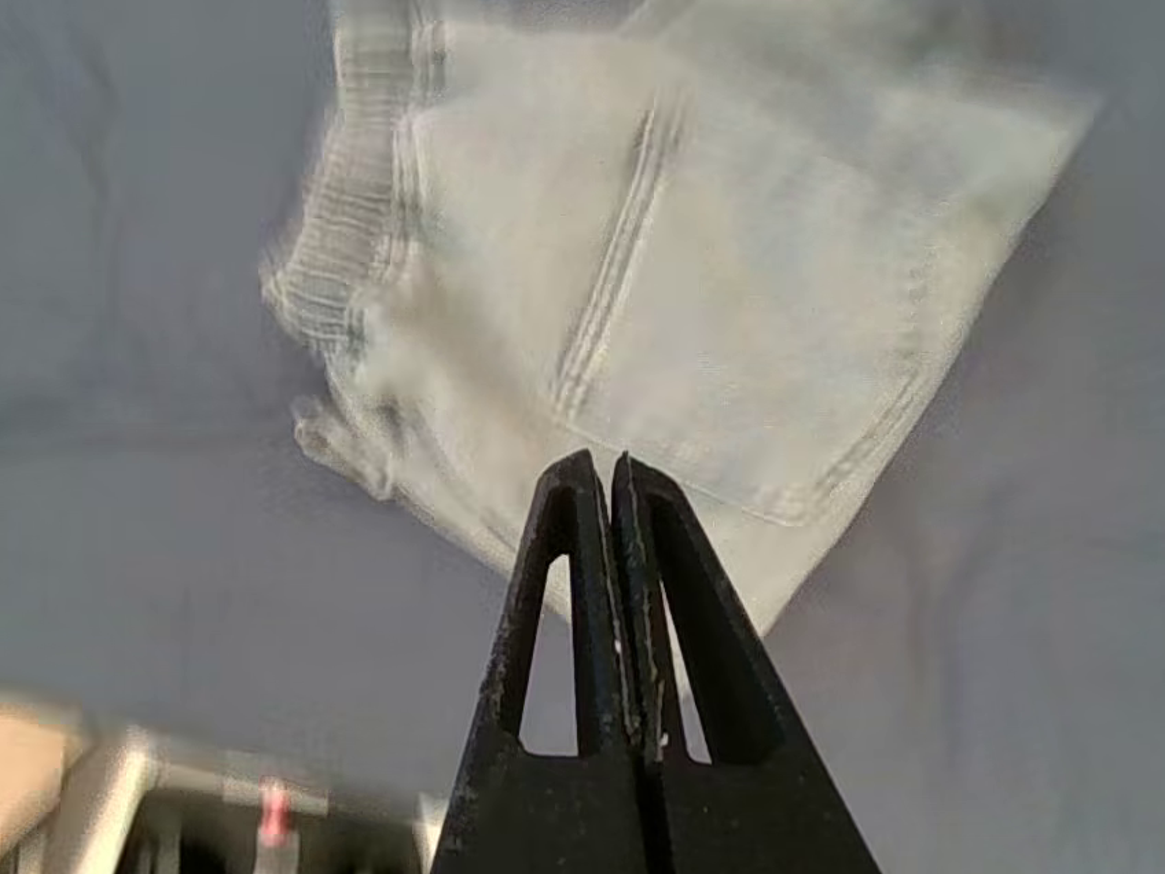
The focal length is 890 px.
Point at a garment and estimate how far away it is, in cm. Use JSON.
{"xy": [660, 223], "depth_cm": 36.3}
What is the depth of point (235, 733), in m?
0.48
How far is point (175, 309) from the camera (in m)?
0.46
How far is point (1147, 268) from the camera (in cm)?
36.1
